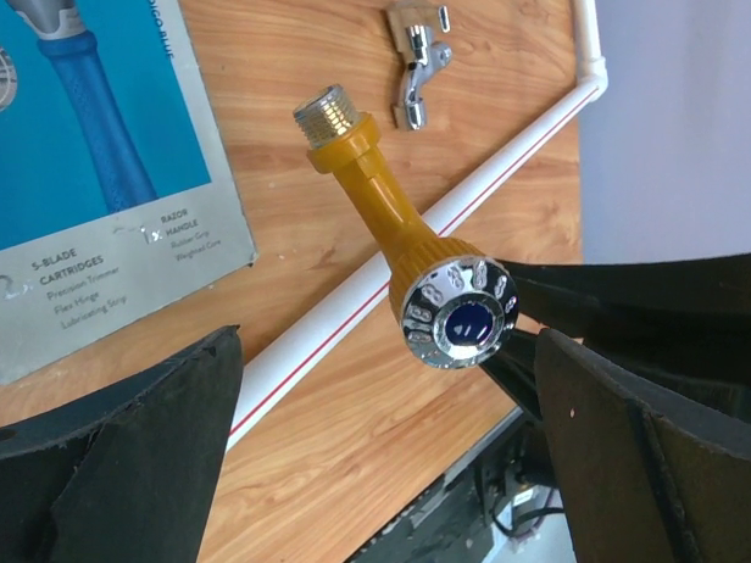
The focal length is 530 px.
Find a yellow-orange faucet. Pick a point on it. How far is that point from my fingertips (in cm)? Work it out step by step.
Where the fingertips would meet: at (387, 337), depth ≈ 14.9 cm
Yellow-orange faucet: at (452, 289), depth ≈ 15.5 cm
Ahead = object depth - fingertip depth = 15.5 - 14.9 = 0.6 cm
Right of the fingertips ≈ 1.9 cm
Down from the fingertips ≈ -1.3 cm
Distance = sqrt(ahead^2 + right^2 + down^2) = sqrt(0.6^2 + 1.9^2 + (-1.3)^2) = 2.4 cm
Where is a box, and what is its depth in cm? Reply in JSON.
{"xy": [50, 185], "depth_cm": 17.7}
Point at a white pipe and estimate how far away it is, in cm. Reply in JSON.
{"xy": [273, 373], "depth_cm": 26.6}
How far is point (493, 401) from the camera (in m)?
0.523
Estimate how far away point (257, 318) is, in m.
0.288
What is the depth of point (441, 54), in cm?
40.0
